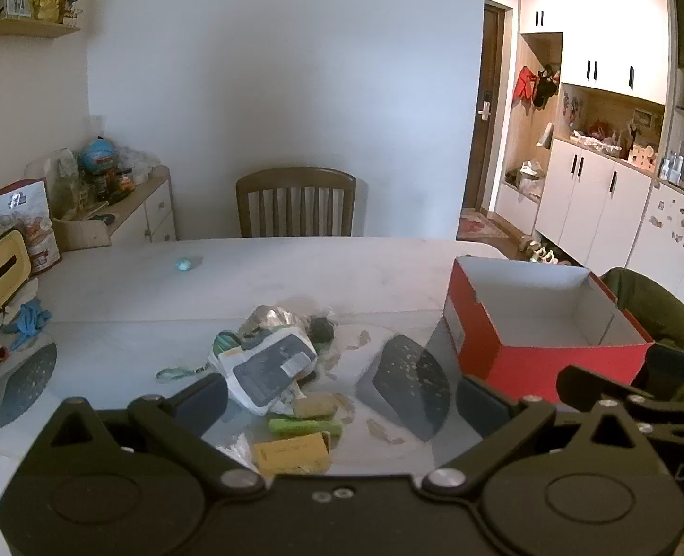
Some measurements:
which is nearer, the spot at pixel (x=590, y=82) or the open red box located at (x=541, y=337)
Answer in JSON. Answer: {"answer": "open red box located at (x=541, y=337)"}
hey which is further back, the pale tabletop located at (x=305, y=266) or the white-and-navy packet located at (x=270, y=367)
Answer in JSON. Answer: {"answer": "pale tabletop"}
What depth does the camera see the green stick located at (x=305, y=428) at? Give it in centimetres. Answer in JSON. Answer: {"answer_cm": 35.3}
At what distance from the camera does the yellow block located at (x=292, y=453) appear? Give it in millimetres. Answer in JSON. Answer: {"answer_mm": 305}
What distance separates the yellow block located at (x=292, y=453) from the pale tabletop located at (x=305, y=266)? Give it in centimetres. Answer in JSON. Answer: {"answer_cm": 42.3}
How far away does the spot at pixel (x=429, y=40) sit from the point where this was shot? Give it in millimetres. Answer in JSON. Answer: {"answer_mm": 1134}
